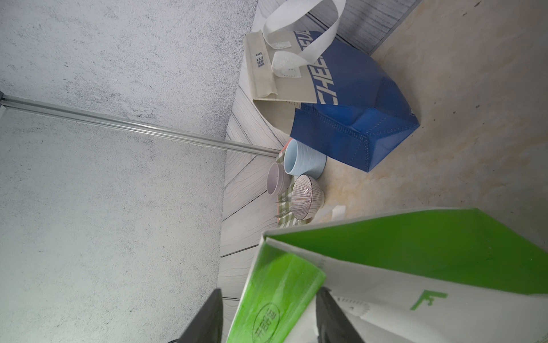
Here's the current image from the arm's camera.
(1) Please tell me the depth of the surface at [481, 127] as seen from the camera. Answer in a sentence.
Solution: The surface at [481, 127] lies at roughly 22.5 centimetres from the camera.
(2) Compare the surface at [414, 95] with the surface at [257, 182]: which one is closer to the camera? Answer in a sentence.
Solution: Of the surface at [414, 95] and the surface at [257, 182], the shallower in depth is the surface at [414, 95].
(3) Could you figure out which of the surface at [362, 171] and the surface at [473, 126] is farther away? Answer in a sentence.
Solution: From the camera's viewpoint, the farther of the surface at [362, 171] and the surface at [473, 126] is the surface at [362, 171].
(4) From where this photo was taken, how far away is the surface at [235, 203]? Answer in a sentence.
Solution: The surface at [235, 203] is at a depth of 76.5 centimetres.
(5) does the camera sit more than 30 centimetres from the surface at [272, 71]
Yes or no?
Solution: no
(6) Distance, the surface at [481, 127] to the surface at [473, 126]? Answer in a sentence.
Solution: distance from the surface at [481, 127] to the surface at [473, 126] is roughly 0.8 centimetres
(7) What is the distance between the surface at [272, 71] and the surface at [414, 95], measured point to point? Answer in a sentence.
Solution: The straight-line distance between the surface at [272, 71] and the surface at [414, 95] is 23.2 centimetres.
